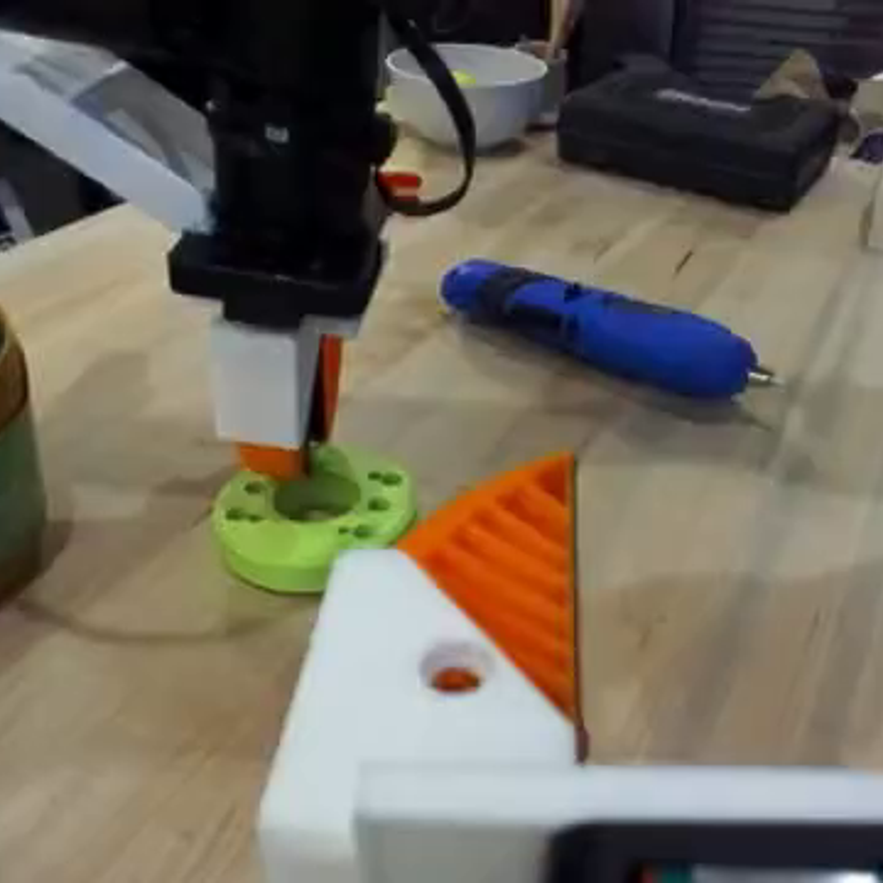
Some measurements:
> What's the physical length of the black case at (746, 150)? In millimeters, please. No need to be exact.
~247 millimeters
